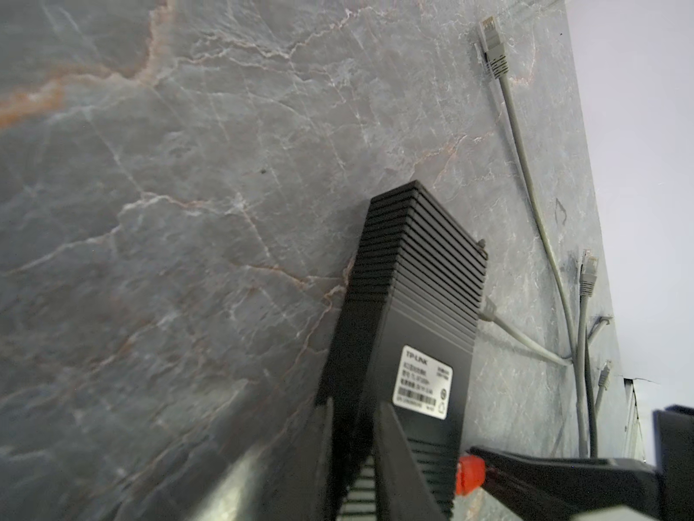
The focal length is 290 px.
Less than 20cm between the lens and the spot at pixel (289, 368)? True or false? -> true
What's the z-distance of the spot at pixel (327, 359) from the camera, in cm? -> 11.6
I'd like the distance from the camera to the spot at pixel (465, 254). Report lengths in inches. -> 5.5
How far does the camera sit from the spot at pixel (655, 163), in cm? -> 48.8
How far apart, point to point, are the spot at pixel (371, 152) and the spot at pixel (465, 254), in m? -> 0.065
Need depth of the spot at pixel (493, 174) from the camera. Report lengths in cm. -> 23.5
